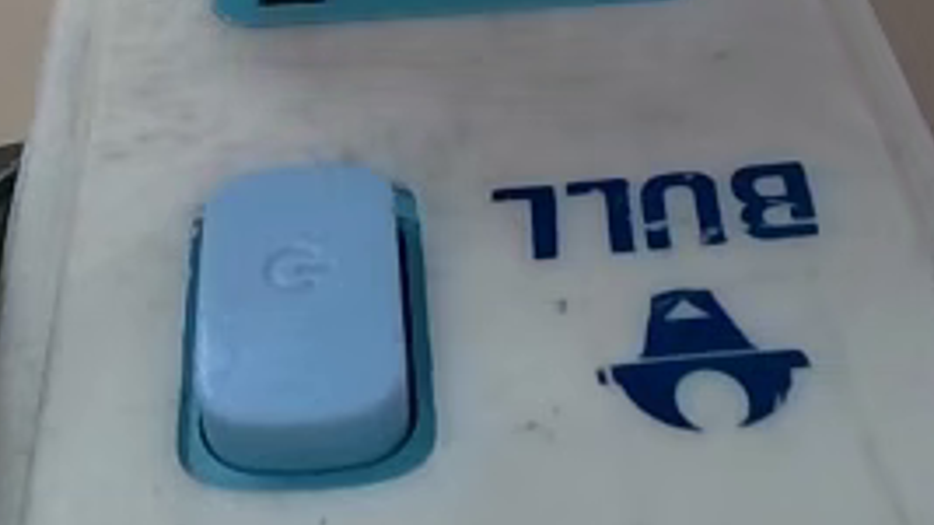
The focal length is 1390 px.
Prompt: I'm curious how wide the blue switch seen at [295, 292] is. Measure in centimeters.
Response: About 1.0 centimeters

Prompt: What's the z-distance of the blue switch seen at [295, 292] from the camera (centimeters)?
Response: About 7.0 centimeters

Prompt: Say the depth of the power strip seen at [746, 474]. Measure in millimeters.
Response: About 64 millimeters

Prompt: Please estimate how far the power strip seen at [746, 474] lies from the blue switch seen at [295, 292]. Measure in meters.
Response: About 0.023 meters

